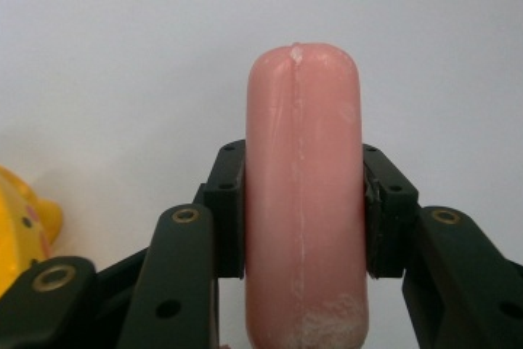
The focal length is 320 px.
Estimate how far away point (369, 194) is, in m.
0.08
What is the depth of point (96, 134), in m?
0.21
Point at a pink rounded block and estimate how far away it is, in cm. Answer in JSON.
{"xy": [305, 287], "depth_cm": 7.3}
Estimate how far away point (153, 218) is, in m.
0.20
